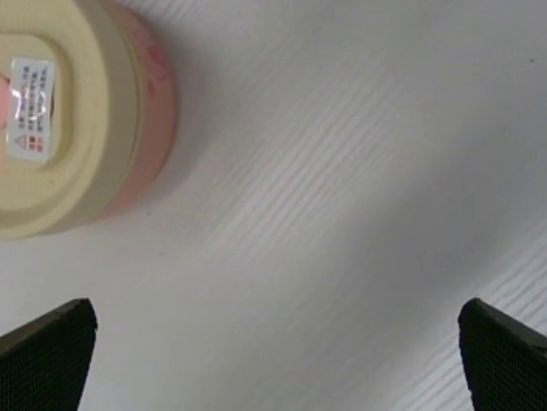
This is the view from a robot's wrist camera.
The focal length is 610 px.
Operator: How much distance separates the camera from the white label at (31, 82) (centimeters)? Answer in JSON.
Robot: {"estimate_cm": 23.9}
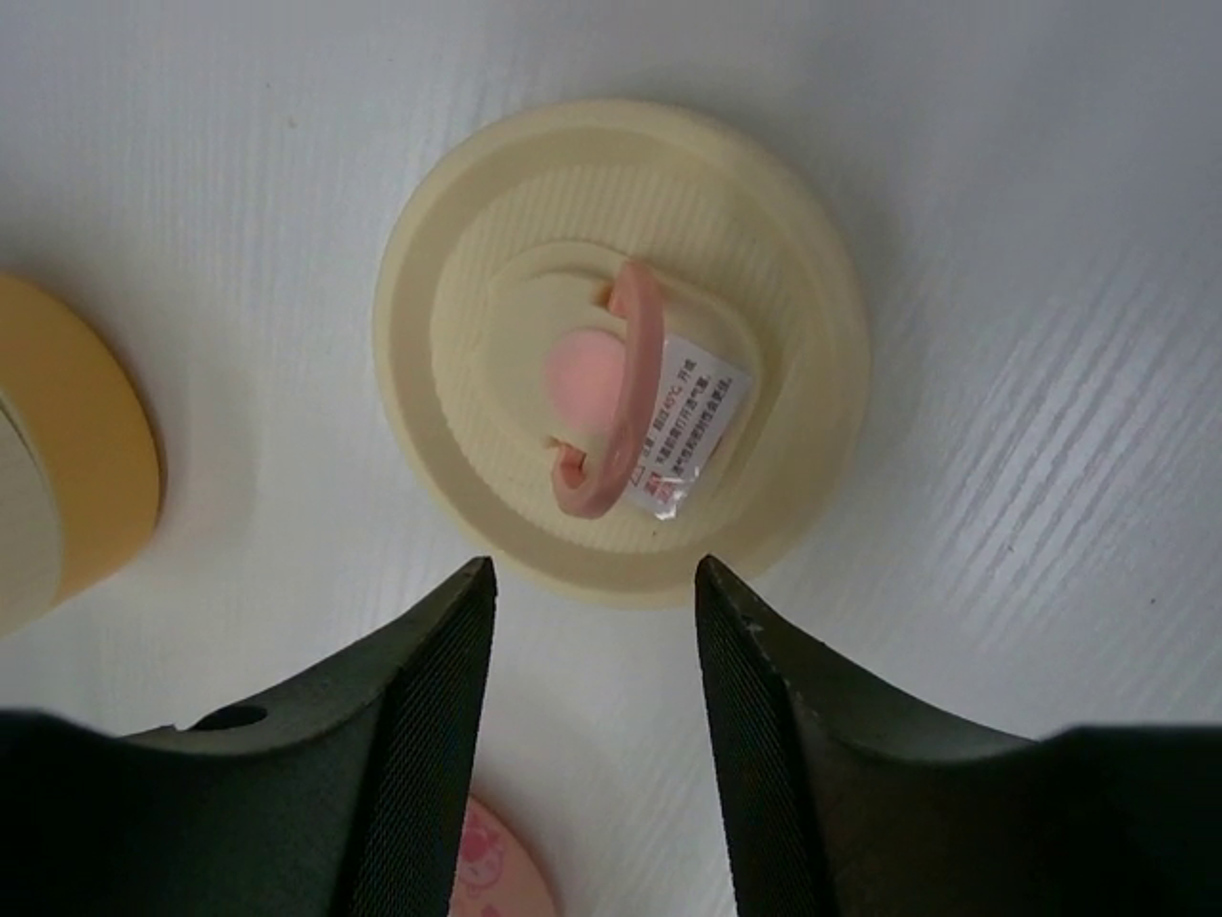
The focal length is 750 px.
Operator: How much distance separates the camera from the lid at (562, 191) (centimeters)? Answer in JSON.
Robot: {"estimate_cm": 15.8}
